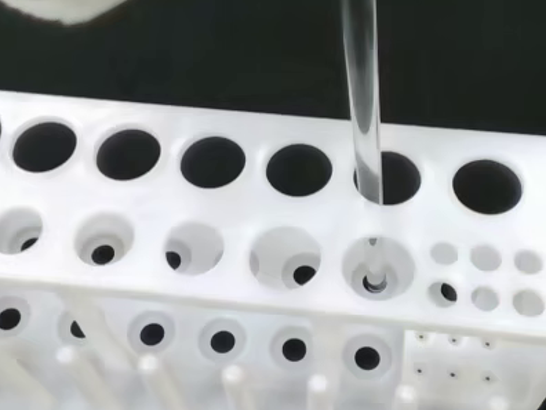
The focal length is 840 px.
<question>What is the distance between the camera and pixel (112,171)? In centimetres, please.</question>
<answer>37.2 centimetres.</answer>
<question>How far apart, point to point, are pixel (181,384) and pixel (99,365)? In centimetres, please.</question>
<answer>3.1 centimetres.</answer>
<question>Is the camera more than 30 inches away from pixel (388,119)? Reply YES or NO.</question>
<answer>NO.</answer>
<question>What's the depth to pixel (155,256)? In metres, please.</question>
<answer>0.258 metres.</answer>
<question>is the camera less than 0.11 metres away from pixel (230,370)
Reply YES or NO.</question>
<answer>NO.</answer>
